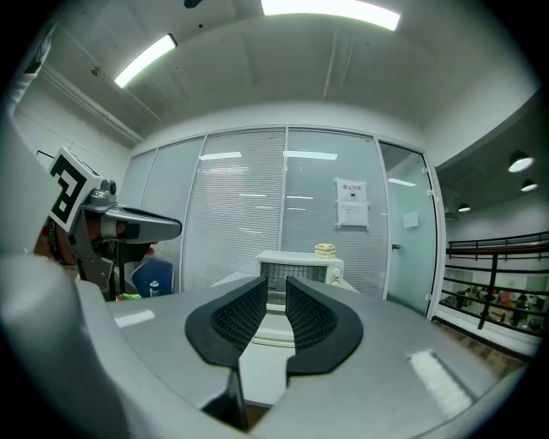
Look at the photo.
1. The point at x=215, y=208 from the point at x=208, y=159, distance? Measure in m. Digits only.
0.67
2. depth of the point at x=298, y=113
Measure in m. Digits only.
1.37
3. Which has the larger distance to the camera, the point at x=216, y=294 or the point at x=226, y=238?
point at x=226, y=238
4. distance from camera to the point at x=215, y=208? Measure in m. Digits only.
1.27
